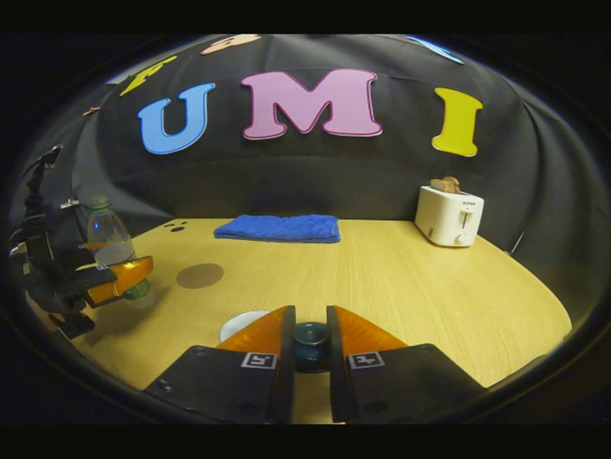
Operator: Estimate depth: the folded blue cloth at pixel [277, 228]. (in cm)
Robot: 57.0 centimeters
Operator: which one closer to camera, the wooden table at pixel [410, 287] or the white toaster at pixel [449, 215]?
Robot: the wooden table
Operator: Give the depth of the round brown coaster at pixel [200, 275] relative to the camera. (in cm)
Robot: 36.7 centimeters
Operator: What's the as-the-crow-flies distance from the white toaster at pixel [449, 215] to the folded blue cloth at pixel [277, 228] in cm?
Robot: 46.1 centimeters
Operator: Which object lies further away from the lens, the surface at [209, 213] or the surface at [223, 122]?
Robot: the surface at [209, 213]
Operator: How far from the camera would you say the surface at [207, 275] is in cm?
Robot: 36.9 centimeters
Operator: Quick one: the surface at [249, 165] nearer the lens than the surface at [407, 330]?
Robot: no
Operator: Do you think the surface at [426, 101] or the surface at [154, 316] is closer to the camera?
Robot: the surface at [154, 316]
